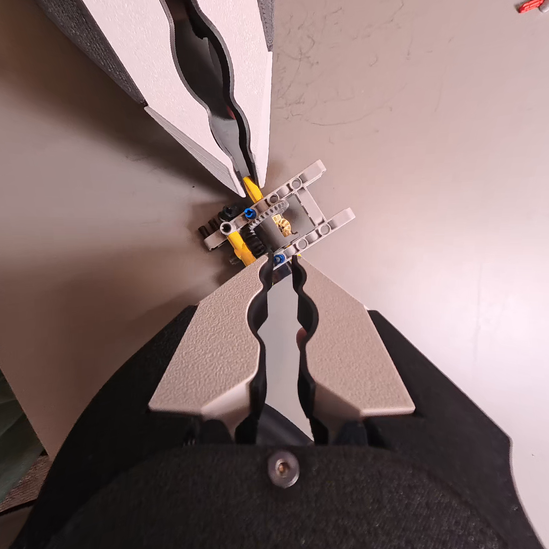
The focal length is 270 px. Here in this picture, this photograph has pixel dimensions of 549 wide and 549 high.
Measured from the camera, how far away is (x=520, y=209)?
188 millimetres

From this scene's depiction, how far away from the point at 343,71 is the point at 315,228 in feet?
0.370

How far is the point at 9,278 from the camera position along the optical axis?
0.177 meters

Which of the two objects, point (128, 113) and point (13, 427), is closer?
point (128, 113)

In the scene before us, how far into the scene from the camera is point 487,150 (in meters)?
0.186

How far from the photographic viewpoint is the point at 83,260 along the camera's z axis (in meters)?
0.179

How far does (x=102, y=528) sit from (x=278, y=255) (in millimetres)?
133

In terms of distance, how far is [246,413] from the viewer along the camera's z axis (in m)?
0.072

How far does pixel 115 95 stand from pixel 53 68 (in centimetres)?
3.9

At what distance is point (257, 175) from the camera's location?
15.9 centimetres

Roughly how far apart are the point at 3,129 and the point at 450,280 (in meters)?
0.309

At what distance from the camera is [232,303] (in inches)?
3.84

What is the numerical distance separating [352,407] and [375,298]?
136 millimetres

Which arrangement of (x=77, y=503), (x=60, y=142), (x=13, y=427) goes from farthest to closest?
(x=13, y=427) → (x=60, y=142) → (x=77, y=503)

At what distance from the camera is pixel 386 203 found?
0.185 meters

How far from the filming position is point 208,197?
0.181 meters

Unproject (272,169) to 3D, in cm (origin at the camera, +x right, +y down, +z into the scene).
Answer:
(-0.1, -7.0, 18.2)

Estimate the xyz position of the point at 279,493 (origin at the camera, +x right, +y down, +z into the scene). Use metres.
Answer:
(0.001, 0.038, 0.045)

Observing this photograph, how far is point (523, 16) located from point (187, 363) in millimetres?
306

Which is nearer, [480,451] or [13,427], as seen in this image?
[480,451]

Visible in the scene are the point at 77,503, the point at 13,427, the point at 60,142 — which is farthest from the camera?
the point at 13,427

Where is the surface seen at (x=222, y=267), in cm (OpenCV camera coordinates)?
(-3.4, -0.4, 18.2)
